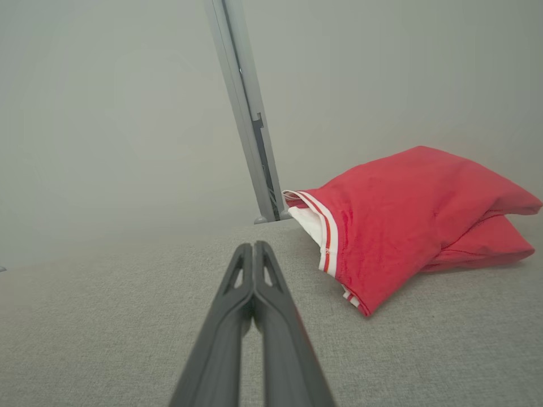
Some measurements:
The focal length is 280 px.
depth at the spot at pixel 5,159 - 68.8 centimeters
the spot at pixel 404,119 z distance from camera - 66.2 centimeters
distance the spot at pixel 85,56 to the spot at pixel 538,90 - 100.1 centimeters
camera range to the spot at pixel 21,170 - 70.2 centimeters
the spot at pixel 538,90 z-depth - 62.7 centimeters
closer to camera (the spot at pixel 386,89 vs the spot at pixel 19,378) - the spot at pixel 19,378
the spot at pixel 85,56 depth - 62.7 centimeters
